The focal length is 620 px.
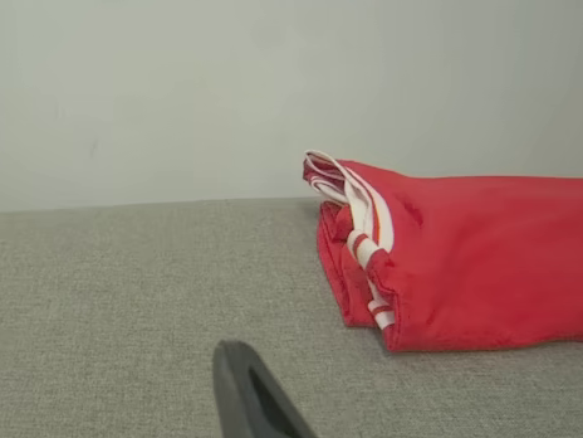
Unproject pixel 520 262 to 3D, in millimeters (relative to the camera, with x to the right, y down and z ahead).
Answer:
(103, 22, 327)

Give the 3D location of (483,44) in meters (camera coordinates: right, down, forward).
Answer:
(0.152, -0.143, 0.597)

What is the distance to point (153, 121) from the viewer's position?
22.52 inches

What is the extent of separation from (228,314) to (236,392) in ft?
0.700

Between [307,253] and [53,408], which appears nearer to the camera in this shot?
[53,408]

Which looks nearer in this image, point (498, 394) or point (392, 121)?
point (498, 394)

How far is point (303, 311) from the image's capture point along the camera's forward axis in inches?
12.29

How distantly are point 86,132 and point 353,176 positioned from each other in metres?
0.285

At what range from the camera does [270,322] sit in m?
0.301

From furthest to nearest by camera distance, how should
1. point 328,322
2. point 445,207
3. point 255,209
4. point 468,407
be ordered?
point 255,209, point 445,207, point 328,322, point 468,407

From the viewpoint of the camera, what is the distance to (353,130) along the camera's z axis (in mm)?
609

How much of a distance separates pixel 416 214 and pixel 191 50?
0.286 metres

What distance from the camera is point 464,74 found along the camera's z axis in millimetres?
605

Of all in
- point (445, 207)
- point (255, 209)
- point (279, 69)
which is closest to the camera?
point (445, 207)

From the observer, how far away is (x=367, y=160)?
0.622 meters

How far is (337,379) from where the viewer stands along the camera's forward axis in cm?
27.0

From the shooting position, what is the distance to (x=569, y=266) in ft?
1.082

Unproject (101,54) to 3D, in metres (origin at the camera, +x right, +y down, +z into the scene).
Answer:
(-0.164, -0.146, 0.541)

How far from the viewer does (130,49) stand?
0.544 metres

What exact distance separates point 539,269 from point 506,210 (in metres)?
0.050

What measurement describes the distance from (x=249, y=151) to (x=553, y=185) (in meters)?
0.270

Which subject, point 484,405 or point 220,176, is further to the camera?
point 220,176

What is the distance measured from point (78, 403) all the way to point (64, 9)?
39.6cm
